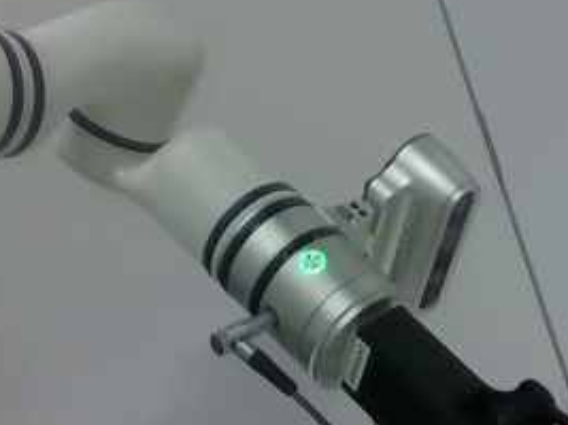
pixel 279,88 z-depth: 88.7 cm
pixel 198,20 z-depth: 87.6 cm
pixel 141,311 z-depth: 86.4 cm
pixel 366,26 z-depth: 90.0 cm
pixel 269,134 z-depth: 88.5 cm
